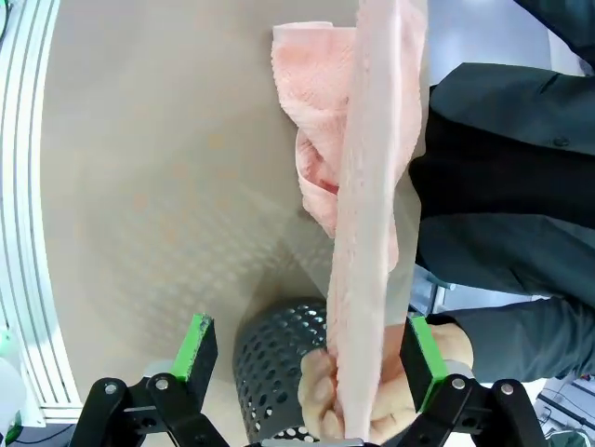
point (166, 304) further from lens than point (107, 84)
Yes.
How far does point (201, 41) lie from the point of view of this shot?
14.7 inches.
Calculate the distance from point (7, 251) to point (166, 304).
13.1 inches.
